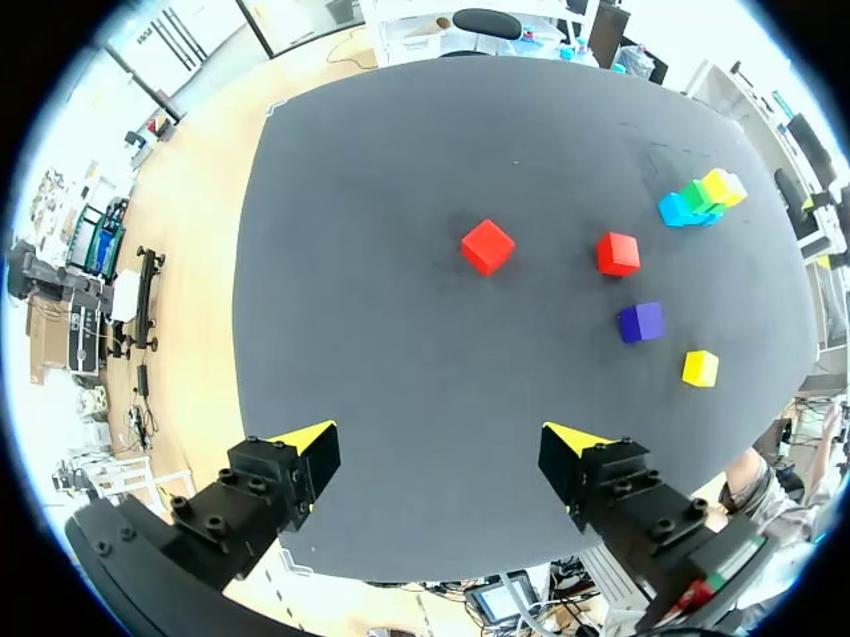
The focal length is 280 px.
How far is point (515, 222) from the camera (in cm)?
24.0
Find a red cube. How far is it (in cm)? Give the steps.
Pixel: (485, 246)
Edges: (471, 231), (504, 264)
Size in the image = √((504 - 471)² + (264 - 231)²) = 47 px
Physical size ≈ 3.7 cm
Distance from the camera = focal length · physical size / size in the image = 280 · 3.7 / 47 = 22.0 cm
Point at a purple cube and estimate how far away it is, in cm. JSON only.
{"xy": [642, 321], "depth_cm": 18.9}
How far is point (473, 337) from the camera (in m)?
0.23
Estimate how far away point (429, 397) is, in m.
0.22
